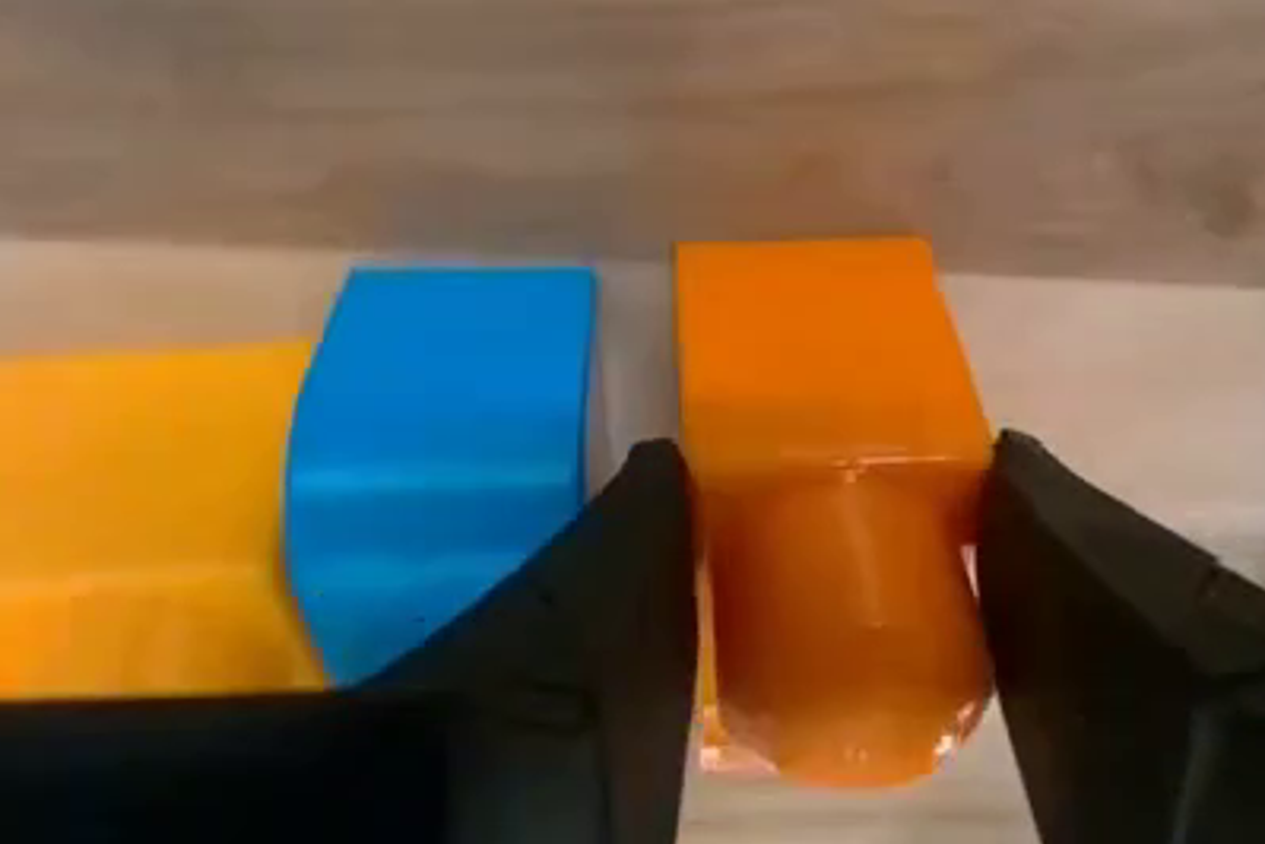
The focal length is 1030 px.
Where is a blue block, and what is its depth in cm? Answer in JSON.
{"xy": [451, 448], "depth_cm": 10.7}
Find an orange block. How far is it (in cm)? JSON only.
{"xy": [806, 369], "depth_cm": 11.1}
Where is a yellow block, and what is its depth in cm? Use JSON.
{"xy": [1, 525], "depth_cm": 10.9}
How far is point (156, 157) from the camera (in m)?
0.119
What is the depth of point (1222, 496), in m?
0.169
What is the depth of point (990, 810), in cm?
23.1
